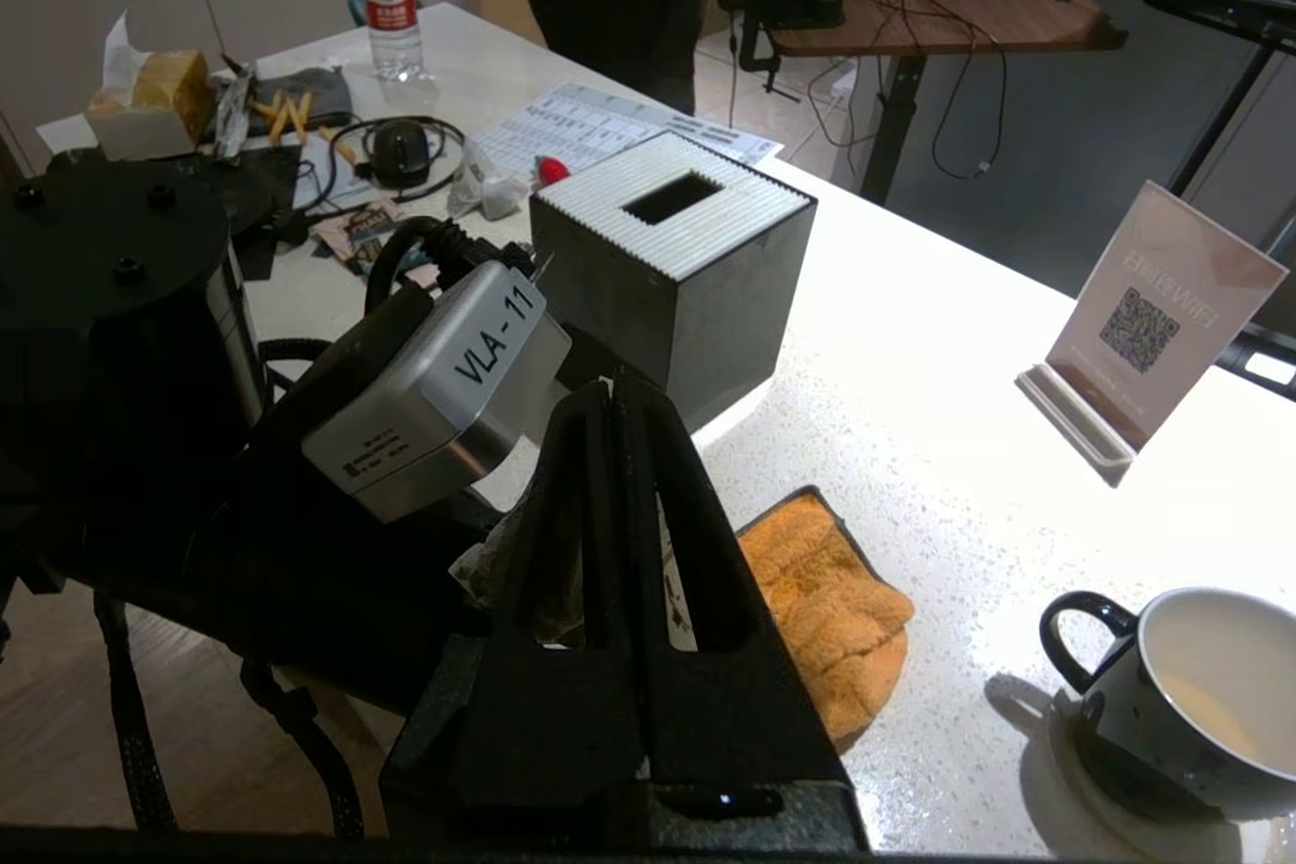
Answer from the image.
* **3D dist the black tissue box @ (672, 270) to the QR sign @ (1158, 317):** 328 millimeters
* **the black tissue box @ (672, 270) measured width:** 189 millimeters
* **the QR sign @ (1158, 317) distance from lens:** 490 millimeters
